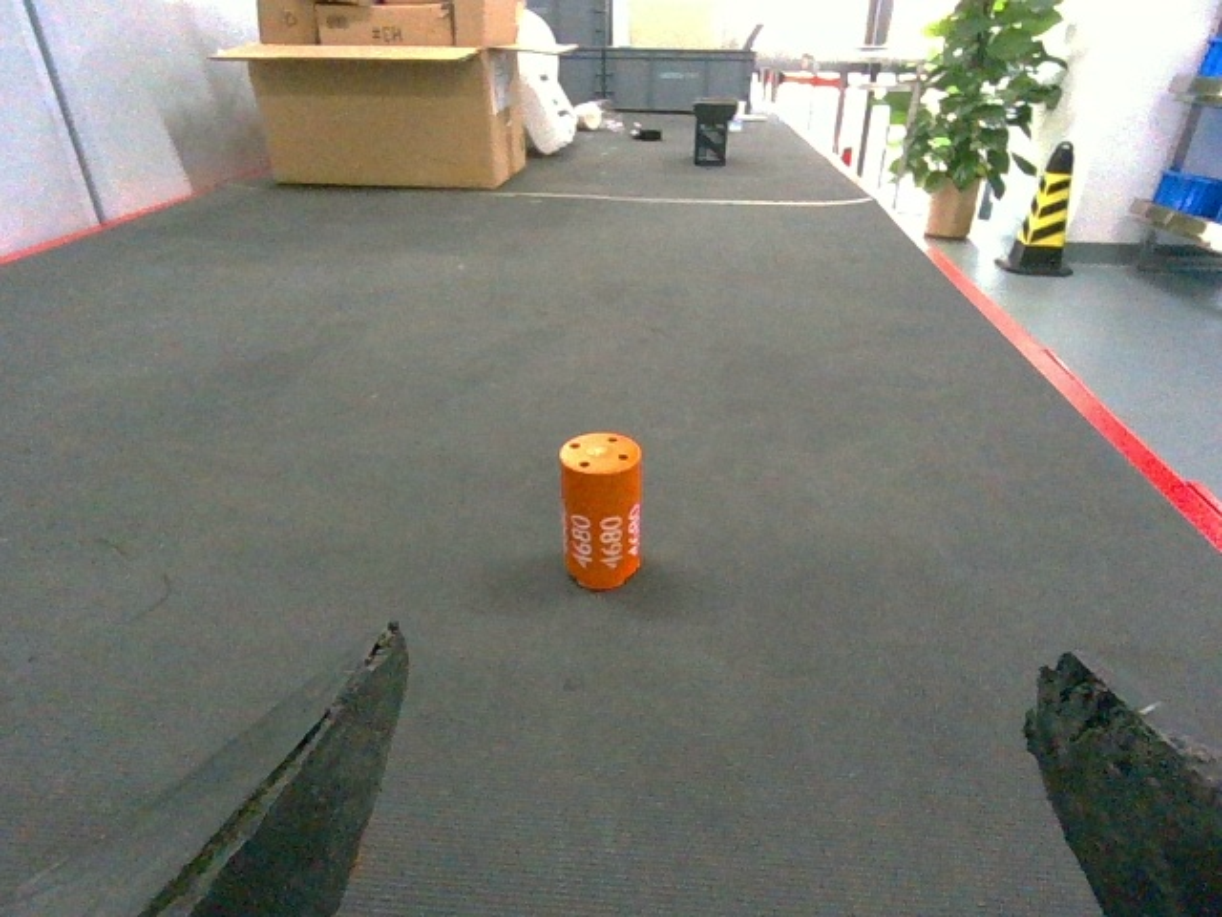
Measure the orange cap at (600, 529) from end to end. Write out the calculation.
True span: about 8.8 cm
Edge pixels: (600, 432), (600, 589)
Span in pixels = 589 - 432 = 157 px
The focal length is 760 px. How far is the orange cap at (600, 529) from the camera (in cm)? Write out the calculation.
Distance from the camera = focal length * true span / span in pixels = 760 * 8.8 / 157 = 42.6 cm
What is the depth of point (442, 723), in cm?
34.6
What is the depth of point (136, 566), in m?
0.443
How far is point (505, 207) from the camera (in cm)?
133.2
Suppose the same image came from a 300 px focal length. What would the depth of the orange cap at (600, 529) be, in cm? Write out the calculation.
Distance from the camera = focal length * true span / span in pixels = 300 * 8.8 / 157 = 16.8 cm
